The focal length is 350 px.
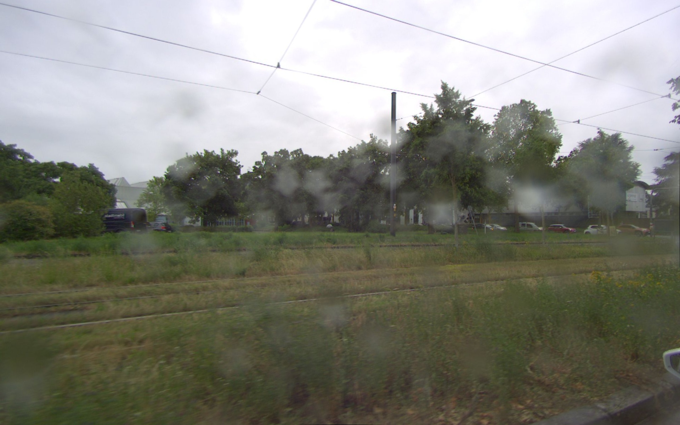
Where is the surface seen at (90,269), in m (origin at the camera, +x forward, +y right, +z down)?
(8.84, -6.39, 1.32)

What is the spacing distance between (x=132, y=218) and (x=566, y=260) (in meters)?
30.0

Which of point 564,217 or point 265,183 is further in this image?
point 564,217

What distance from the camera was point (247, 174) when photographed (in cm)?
3778

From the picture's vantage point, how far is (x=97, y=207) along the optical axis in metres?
21.1

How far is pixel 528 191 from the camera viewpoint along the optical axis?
1856cm

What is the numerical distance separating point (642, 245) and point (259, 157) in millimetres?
34387

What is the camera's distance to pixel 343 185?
3817cm

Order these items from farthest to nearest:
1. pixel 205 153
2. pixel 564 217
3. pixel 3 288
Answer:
pixel 564 217
pixel 205 153
pixel 3 288

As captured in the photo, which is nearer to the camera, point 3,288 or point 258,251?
point 3,288

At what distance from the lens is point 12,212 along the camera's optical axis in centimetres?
1733

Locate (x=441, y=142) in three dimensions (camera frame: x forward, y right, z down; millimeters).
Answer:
(16757, 4764, -3346)

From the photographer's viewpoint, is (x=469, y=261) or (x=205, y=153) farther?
(x=205, y=153)

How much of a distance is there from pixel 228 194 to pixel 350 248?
2954 centimetres

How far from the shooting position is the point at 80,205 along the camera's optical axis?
68.1 feet

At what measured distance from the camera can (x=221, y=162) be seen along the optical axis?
40537 millimetres

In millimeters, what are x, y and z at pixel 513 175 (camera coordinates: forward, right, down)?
(18300, 8967, -2010)

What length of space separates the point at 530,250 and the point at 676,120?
8208mm

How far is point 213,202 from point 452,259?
32203 mm

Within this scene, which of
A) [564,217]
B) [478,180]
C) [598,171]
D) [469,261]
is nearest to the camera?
[469,261]

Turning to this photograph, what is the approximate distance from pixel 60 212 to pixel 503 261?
23491mm

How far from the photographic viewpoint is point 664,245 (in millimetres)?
19298

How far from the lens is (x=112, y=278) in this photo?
8.77 metres
